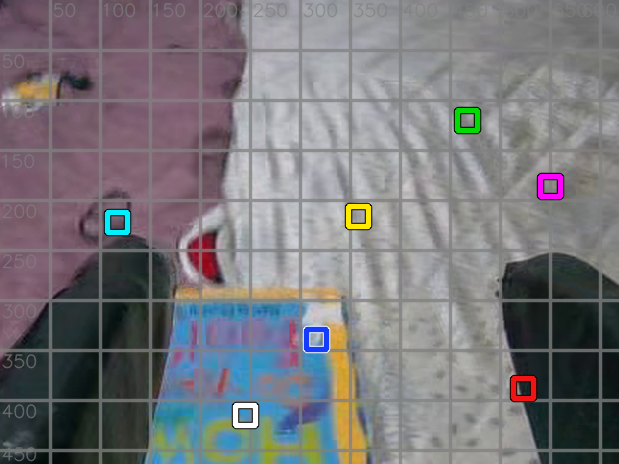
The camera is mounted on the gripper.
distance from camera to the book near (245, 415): 37.8 cm.
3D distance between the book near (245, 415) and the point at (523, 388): 30.4 cm.
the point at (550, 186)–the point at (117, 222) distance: 40.3 cm.
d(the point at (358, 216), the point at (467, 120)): 21.8 cm.
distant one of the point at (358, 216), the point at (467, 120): The point at (467, 120).
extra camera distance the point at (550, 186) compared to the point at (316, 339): 15.4 cm.
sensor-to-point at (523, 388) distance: 9.8 cm.
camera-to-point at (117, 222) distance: 52.4 cm.
